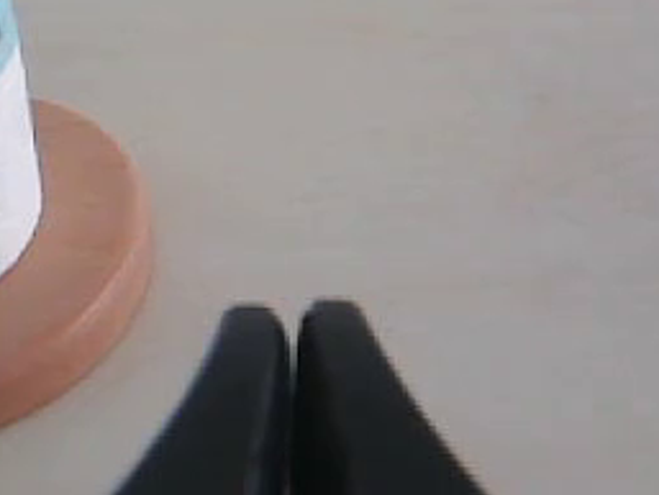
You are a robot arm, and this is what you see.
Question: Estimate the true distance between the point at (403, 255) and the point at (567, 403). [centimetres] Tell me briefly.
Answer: Somewhere around 6.8 cm.

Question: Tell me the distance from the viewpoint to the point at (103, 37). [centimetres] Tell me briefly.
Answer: Depth: 46.6 cm.

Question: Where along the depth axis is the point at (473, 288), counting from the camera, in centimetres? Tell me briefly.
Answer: It's 36.9 cm away.

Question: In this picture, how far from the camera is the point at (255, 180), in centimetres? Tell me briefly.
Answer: That's 40.4 cm.

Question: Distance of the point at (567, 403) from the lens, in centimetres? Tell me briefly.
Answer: I'd say 33.9 cm.

